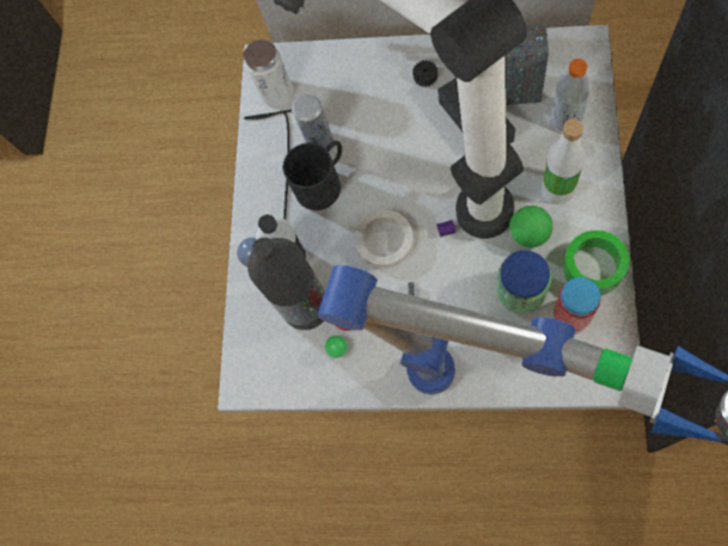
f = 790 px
Please verify whether the lens is less than 2.8 m from the box located at <527, 67>. Return JSON.
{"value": true}
how far between the bottle located at <564, 165> and the box located at <527, 67>
(in m) Return JSON.
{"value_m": 0.2}
please estimate depth for the spot at <417, 354>
(in m) Return JSON.
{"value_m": 1.1}
From where this photo was taken, how far away is the bottle located at <564, 165>, in m? Return JSON.
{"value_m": 1.3}
Measure the spot at <417, 354> to the spot at <111, 289>, straight line. (in m) Return JSON.
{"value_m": 1.3}
